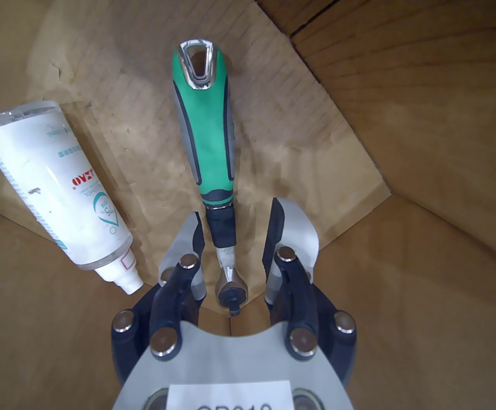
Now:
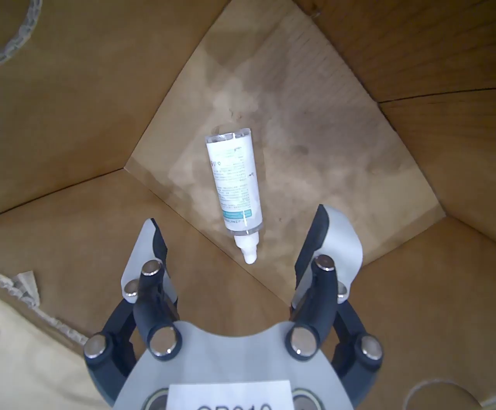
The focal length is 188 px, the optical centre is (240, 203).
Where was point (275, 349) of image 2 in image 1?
on the gripper
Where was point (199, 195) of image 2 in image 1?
hidden
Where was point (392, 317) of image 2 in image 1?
hidden
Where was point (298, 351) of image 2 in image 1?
on the gripper
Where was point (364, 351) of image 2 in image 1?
on the gripper
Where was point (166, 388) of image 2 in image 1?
on the gripper
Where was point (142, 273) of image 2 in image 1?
on the gripper
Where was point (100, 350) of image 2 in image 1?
on the gripper
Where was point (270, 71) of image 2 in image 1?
out of view
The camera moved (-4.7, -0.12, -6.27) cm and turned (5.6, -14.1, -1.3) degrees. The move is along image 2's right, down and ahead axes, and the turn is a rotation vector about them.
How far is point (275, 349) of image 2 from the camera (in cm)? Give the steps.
Same point in image 1: it moves with the camera, so can't triangulate
Estimated depth: about 5.8 cm
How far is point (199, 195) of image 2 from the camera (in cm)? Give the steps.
Same point in image 1: hidden, so can't triangulate
Estimated depth: about 21.4 cm
